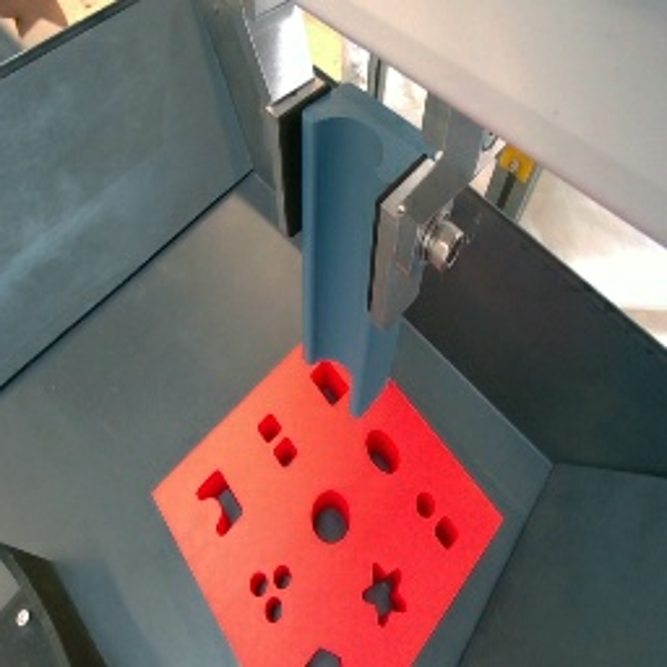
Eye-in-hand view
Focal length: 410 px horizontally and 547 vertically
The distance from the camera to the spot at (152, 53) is 52.3 cm.
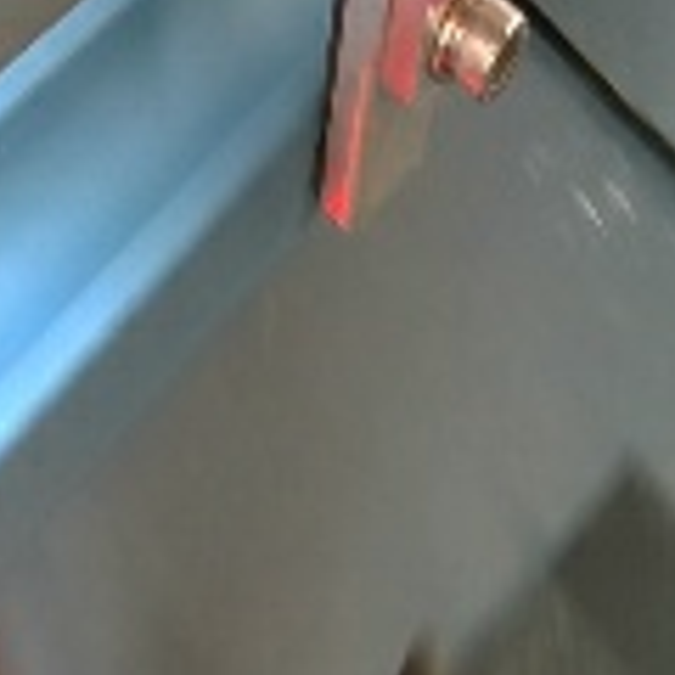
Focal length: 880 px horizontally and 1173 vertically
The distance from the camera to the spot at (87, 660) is 27.6 cm.
